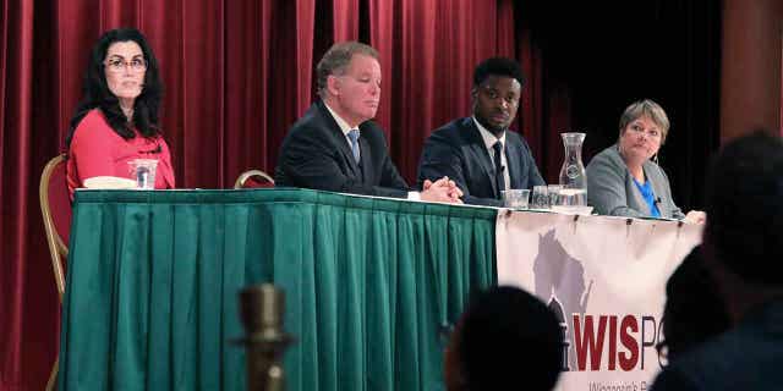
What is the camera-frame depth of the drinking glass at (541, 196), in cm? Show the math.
Opposite edges: (540, 185), (540, 208)
True span across the view ≈ 8.3 cm
Apparent span = 208 - 185 = 23 px
Focal length ≈ 2200 px
Distance from the camera = focal length · true span / apparent span = 2200 · 8.3 / 23 = 793.9 cm
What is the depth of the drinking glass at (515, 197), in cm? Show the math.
Opposite edges: (502, 197), (529, 197)
True span across the view ≈ 9.1 cm
Apparent span = 529 - 502 = 27 px
Distance from the camera = focal length · true span / apparent span = 2200 · 9.1 / 27 = 741.5 cm
